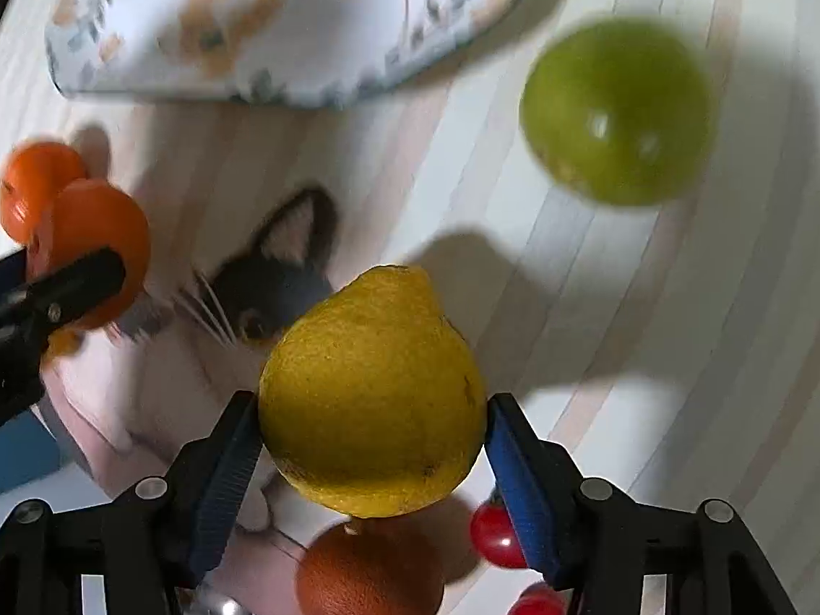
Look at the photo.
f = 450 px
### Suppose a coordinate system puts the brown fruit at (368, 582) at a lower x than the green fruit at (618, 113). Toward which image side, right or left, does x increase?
right

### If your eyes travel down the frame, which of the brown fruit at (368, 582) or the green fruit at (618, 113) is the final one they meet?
the brown fruit

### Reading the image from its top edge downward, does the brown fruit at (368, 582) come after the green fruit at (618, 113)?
yes

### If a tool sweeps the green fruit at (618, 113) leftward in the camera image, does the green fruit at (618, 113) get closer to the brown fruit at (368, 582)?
yes

